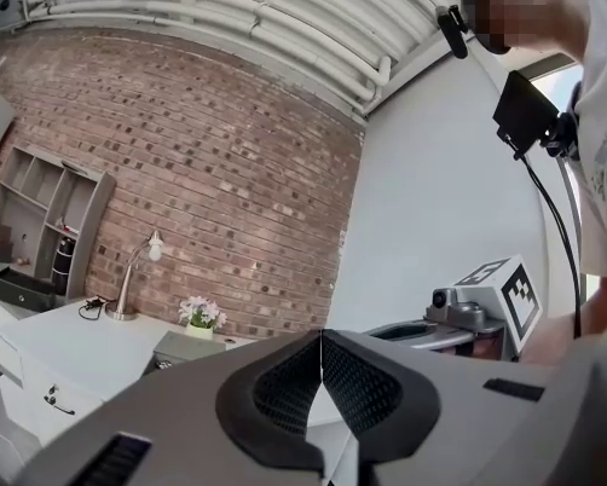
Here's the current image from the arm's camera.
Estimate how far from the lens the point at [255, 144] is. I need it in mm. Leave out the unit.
1036
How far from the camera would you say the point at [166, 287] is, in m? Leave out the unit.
0.791
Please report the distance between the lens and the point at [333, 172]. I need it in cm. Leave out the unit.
125.3
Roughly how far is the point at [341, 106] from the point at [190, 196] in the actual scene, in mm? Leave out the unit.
1419
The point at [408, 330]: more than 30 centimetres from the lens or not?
no
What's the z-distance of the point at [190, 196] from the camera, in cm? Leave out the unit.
87.3
